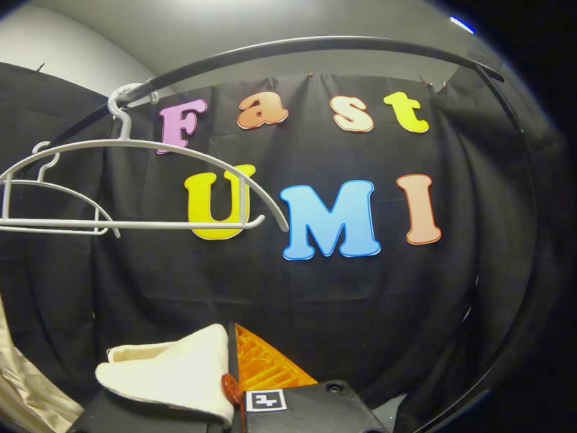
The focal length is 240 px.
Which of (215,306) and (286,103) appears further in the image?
(286,103)

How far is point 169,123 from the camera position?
0.961m

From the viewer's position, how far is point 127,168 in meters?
0.855

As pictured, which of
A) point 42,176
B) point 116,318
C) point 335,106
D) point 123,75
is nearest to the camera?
point 42,176

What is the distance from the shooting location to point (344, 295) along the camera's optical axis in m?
0.745

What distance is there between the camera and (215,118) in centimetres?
96.3

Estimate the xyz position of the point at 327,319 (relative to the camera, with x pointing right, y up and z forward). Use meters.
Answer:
(0.156, -0.397, 0.726)

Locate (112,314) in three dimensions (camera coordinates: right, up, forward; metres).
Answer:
(-0.692, -0.465, 0.654)

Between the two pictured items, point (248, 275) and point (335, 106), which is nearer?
point (248, 275)

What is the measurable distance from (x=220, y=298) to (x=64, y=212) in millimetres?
827

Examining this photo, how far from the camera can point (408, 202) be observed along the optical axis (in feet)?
2.642

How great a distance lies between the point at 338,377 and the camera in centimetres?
68.5

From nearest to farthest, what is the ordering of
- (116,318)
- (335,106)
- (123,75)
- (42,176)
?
1. (42,176)
2. (116,318)
3. (335,106)
4. (123,75)

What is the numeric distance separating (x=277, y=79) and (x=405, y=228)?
3.225 feet

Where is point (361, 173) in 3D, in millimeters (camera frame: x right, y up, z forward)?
(287, 184, 848)

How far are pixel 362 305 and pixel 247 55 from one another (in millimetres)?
826

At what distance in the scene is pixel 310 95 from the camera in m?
0.967

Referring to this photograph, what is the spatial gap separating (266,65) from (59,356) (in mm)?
3159

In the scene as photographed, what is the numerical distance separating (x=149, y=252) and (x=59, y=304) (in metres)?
0.508

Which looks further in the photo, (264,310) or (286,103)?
(286,103)

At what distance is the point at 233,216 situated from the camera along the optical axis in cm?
80.8

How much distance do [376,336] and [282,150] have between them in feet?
2.912

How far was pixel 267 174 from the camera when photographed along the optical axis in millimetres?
869
